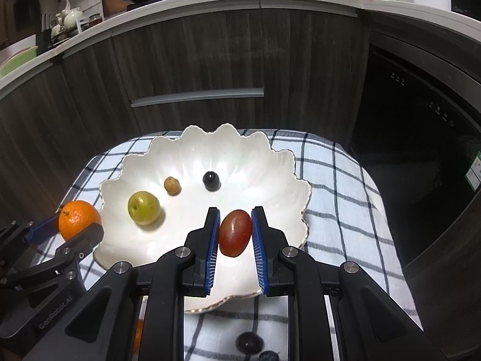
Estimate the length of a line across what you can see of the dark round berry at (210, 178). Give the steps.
Real size ≈ 3.3 cm
Endpoints: (208, 171), (214, 191)
Size in pixels = √((214 - 208)² + (191 - 171)²) = 21 px
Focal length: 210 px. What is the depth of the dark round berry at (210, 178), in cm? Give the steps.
Distance from the camera = focal length · real size / size in pixels = 210 · 3.3 / 21 = 33.0 cm
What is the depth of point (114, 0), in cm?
88.5
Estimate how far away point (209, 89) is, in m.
0.776
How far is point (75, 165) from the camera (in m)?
0.869
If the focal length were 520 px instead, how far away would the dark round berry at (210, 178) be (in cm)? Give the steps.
Distance from the camera = focal length · real size / size in pixels = 520 · 3.3 / 21 = 81.7 cm
